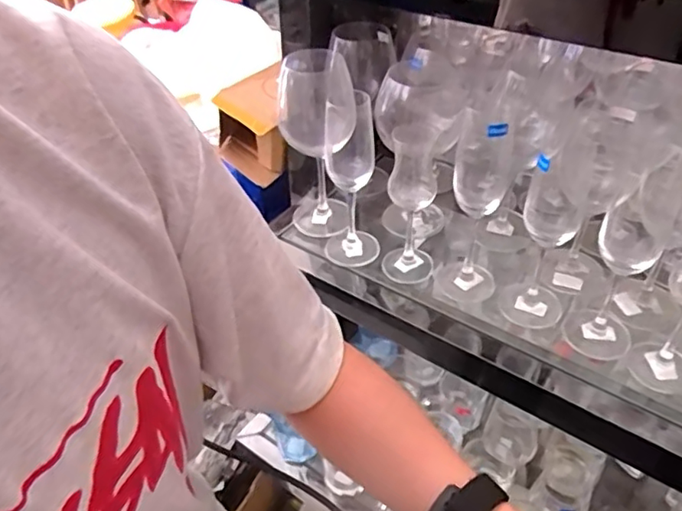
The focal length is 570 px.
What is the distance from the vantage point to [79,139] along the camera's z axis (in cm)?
25.0

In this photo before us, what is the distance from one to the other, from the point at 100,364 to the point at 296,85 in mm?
524

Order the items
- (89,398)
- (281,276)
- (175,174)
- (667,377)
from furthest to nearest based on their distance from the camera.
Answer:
(667,377) > (281,276) > (175,174) > (89,398)

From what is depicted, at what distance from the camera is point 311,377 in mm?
401

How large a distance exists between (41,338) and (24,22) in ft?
0.425

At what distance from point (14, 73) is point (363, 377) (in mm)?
297

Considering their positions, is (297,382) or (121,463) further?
(297,382)

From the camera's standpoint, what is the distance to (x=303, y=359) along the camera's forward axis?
0.392 m

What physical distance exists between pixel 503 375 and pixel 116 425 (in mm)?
432

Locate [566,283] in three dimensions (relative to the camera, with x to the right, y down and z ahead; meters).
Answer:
(0.262, 0.033, 0.670)

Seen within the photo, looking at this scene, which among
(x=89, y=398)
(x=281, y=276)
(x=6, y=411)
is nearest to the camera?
(x=6, y=411)

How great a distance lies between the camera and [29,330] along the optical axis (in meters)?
0.226

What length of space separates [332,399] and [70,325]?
0.222 metres

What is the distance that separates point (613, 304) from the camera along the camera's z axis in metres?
0.643

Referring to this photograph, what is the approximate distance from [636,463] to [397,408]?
0.282 m

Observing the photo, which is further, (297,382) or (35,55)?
(297,382)

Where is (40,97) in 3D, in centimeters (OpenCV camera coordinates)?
(-12.5, -6.6, 23.9)

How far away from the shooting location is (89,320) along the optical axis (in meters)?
0.248

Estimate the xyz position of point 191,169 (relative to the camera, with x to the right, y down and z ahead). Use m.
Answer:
(-0.079, -0.045, 0.303)

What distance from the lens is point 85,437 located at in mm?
246

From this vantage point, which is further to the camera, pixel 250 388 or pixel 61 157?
pixel 250 388

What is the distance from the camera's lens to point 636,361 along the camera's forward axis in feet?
1.906

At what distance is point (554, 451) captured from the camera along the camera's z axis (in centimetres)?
86.6
